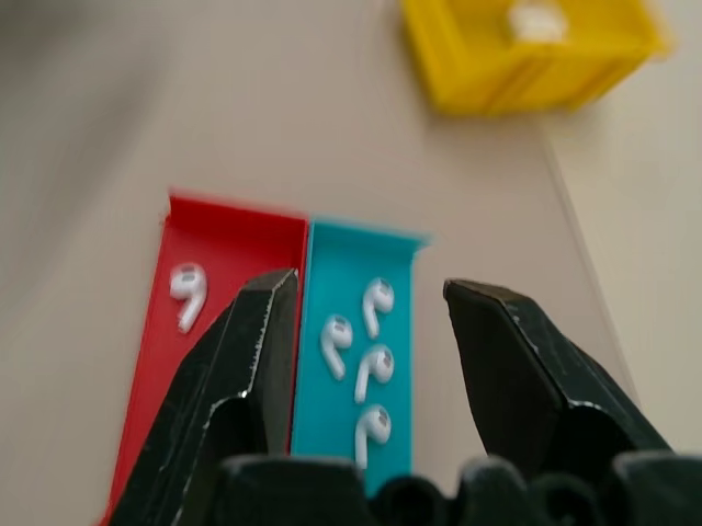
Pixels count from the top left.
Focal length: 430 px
From the viewpoint of this photo, point [557, 164] is 0.350m away.
Of the two, point [219, 242] and point [582, 292], the farther is point [582, 292].
The distance between the lens and point [487, 68] is 0.276m.
The z-distance from the camera to point [142, 343] is 0.215m.
In camera coordinates, point [357, 263] has a depth of 0.261m.
The photo places point [169, 213] at a depth of 0.242m.
Point [487, 68] and point [357, 263] sit about 0.152m from each other.
